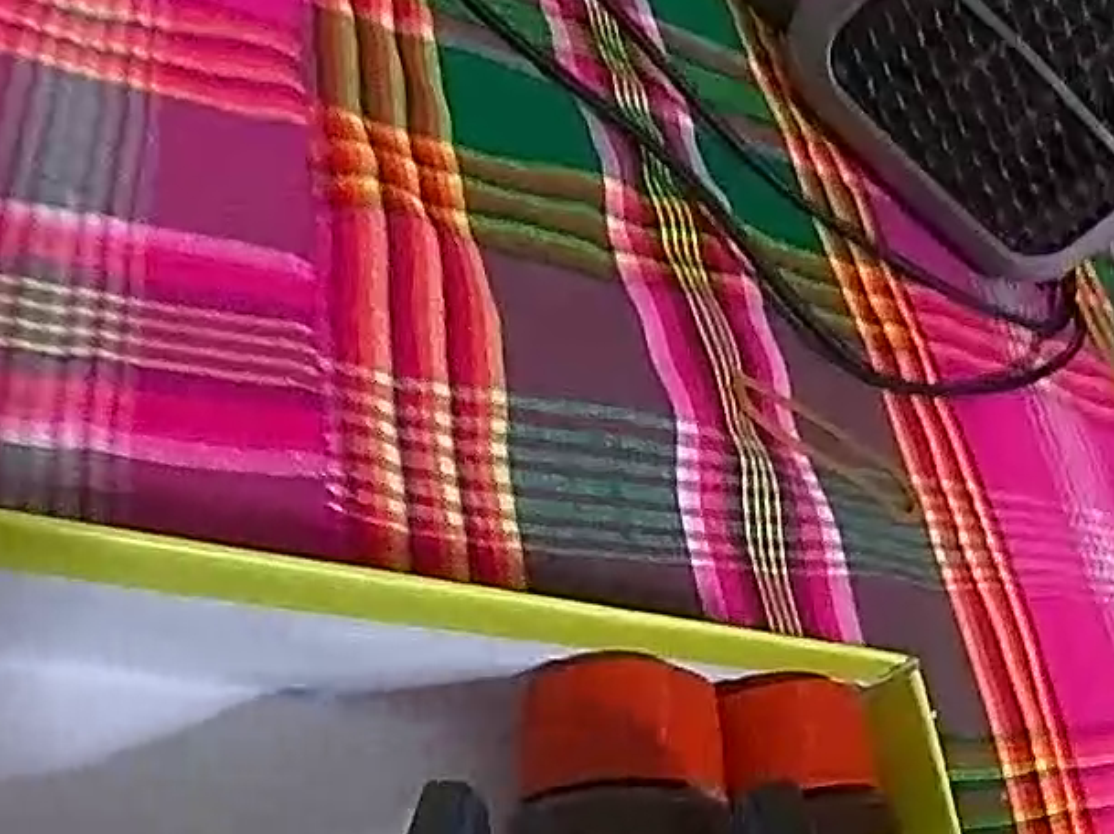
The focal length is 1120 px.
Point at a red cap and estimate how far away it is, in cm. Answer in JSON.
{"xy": [602, 717], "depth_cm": 14.3}
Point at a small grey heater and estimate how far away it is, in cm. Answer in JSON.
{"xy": [1049, 32], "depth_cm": 27.3}
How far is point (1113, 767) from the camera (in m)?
0.259
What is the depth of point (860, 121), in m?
0.314
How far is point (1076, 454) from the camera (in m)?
0.321
